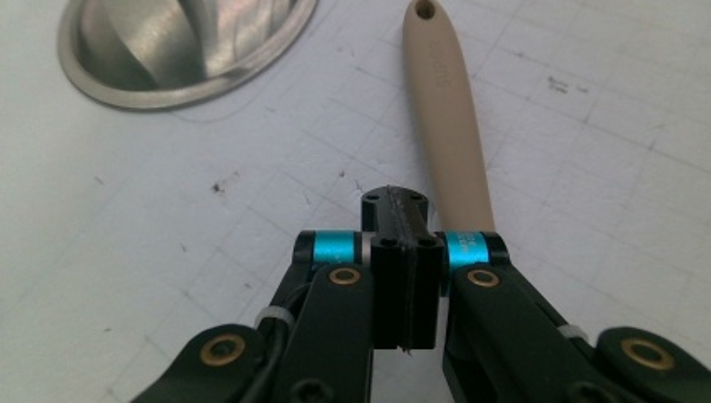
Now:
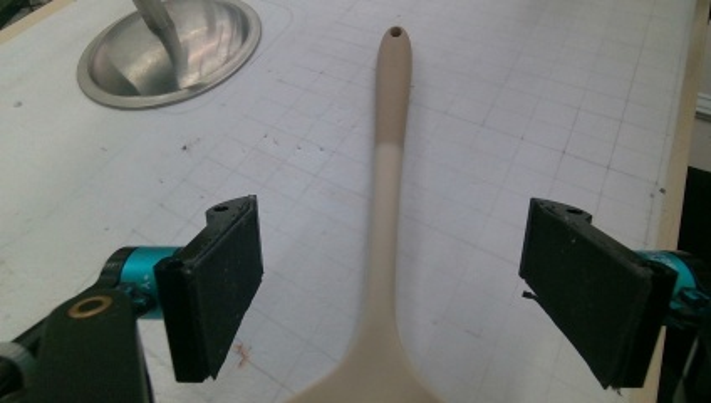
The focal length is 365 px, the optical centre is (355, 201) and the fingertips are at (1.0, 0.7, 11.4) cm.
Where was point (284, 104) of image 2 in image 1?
[368, 115]
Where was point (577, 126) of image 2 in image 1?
out of view
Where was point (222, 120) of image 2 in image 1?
[272, 138]
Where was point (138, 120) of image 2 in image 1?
[146, 131]
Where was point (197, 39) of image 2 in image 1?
out of view
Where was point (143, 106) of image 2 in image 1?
[152, 108]
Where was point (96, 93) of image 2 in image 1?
[84, 81]
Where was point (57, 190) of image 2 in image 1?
[37, 251]
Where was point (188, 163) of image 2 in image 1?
[223, 218]
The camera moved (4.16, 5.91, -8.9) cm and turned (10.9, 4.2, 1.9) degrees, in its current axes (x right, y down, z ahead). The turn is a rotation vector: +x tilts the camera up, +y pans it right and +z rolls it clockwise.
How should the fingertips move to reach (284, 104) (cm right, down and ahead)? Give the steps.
Same point in image 1: (368, 115)
Lens distortion: small
Without the rotation = (368, 115) rotated by (-10.9, -4.2, -1.9) degrees = (340, 186)
Disparity in y = 186 - 104 = 82 px
Pixels from centre = 186 - 201 = -15 px
Depth = (focal length × move down - pixels from centre × move ahead) / disparity = (365 × 5.91 - (-15) × (-8.9)) / 82 = (2157.15 - 133.5) / 82 = 2023.65 / 82 = 24.7 cm
Right of the camera = (x - centre x) × depth / focal length = (284 - 355) × 24.7 / 365 = -4.8 cm
Down from the camera = (y - centre y) × depth / focal length = (104 - 201) × 24.7 / 365 = -6.6 cm
From the fingertips = (right, down, depth) - fingertips = (-4.8, -6.6, 24.7) - (1.0, 0.7, 11.4) = (-5.8, -7.3, 13.3) cm
If I closed now, would that point be between the fingertips? no
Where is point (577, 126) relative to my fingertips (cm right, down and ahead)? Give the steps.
Same point in image 1: out of view, so can't triangulate
Estimated depth ≈ 21.7 cm
Right of the camera = (x - centre x) × depth / focal length = (577 - 355) × 21.7 / 365 = 13.2 cm
Down from the camera = (y - centre y) × depth / focal length = (126 - 201) × 21.7 / 365 = -4.5 cm
From the fingertips = (right, down, depth) - fingertips = (13.2, -4.5, 21.7) - (1.0, 0.7, 11.4) = (12.2, -5.2, 10.3) cm
If I closed now, would that point be between the fingertips? no
